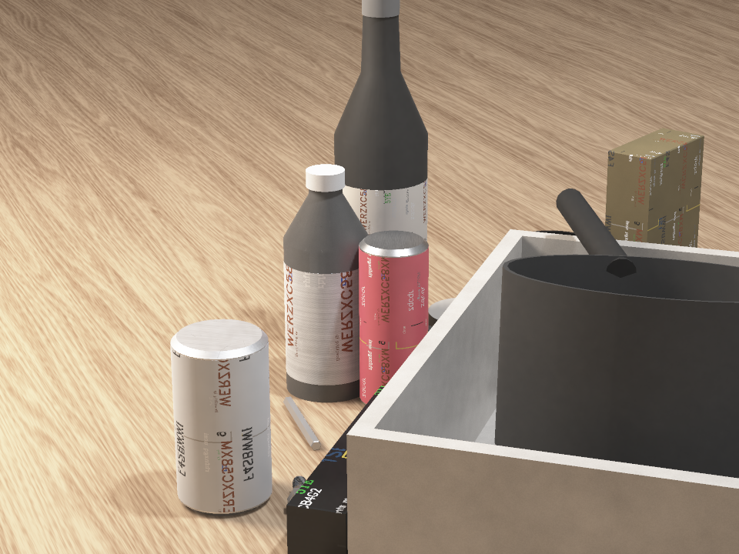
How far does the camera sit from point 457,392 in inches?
48.83

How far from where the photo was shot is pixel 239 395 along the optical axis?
3.847ft

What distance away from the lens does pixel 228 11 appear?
2.802 meters

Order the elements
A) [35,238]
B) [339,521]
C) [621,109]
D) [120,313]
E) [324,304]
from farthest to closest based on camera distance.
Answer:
[621,109]
[35,238]
[120,313]
[324,304]
[339,521]

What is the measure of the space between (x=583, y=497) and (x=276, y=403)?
41.9cm

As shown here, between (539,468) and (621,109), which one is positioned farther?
(621,109)

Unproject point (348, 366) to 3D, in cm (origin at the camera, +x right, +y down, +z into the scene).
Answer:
(-1.7, 7.0, 137.4)

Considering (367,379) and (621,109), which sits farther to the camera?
(621,109)

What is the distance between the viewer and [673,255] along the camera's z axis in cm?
135.2

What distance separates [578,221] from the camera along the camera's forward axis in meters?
1.301

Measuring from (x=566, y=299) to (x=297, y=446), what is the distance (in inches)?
13.16

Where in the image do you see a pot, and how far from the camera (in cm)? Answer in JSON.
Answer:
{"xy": [620, 355], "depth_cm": 102.7}

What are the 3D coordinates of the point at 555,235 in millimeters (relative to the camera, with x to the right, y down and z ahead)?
(146, -33, 1388)

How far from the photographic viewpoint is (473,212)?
71.97 inches

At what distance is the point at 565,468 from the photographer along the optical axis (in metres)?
1.007

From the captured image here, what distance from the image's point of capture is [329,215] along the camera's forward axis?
1.342 metres

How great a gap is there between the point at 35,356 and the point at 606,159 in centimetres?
79.4

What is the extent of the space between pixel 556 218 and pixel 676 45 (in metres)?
0.835
